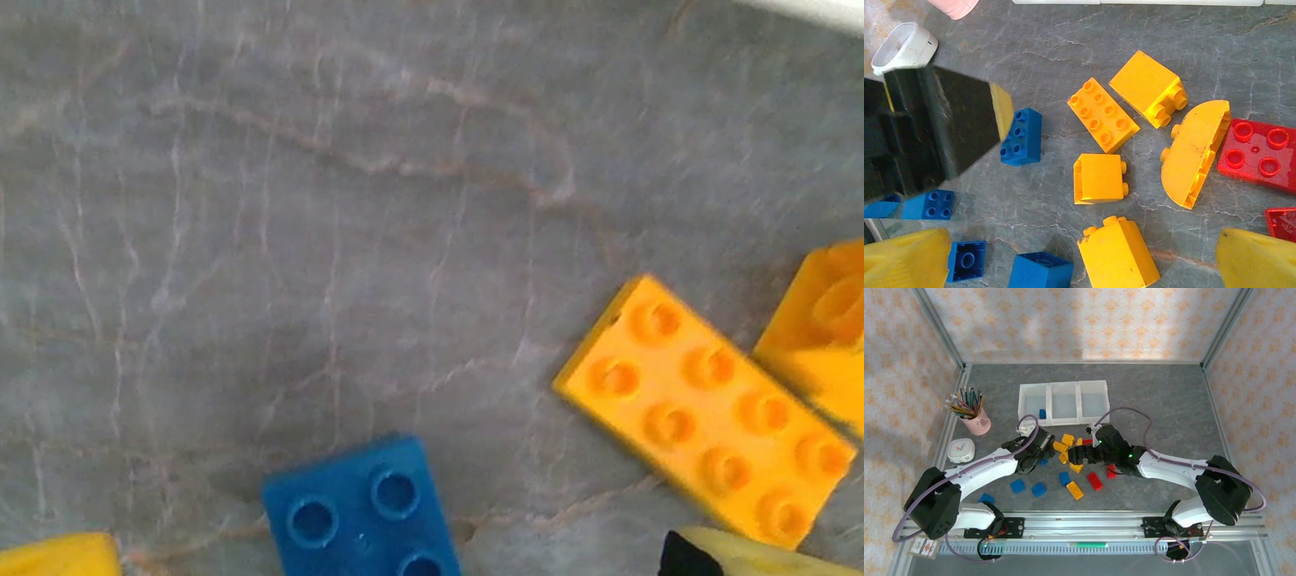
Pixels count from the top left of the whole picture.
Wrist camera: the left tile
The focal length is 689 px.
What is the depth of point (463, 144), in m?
0.16
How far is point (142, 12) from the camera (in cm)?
15.4
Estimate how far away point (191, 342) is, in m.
0.15
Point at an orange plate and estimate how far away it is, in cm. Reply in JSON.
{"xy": [705, 412], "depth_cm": 15.0}
